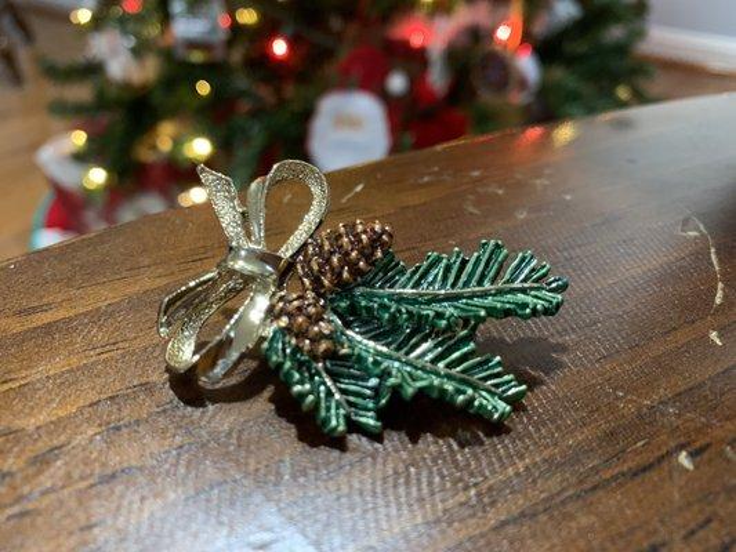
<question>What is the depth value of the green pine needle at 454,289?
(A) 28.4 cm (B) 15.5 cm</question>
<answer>B</answer>
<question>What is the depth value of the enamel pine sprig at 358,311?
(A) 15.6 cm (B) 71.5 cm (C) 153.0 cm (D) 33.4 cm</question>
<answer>A</answer>
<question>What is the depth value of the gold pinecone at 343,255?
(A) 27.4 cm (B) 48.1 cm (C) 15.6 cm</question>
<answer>C</answer>
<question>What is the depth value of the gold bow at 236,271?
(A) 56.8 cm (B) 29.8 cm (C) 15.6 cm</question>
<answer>C</answer>
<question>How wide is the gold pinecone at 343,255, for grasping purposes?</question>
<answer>0.7 cm</answer>
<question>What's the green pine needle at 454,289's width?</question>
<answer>1.0 cm</answer>
